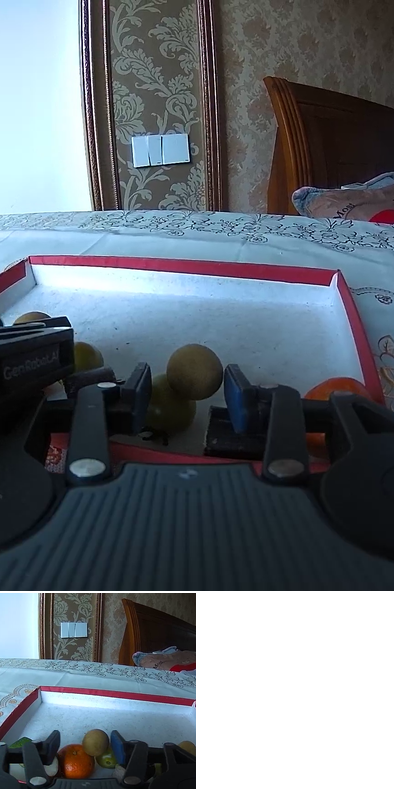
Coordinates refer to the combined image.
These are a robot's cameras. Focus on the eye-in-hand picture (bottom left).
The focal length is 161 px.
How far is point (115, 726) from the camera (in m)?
0.251
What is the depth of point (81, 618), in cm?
88.7
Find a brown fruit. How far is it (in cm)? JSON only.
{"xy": [95, 741], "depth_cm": 15.7}
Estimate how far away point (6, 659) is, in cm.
61.0
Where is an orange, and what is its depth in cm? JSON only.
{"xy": [76, 761], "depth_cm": 15.2}
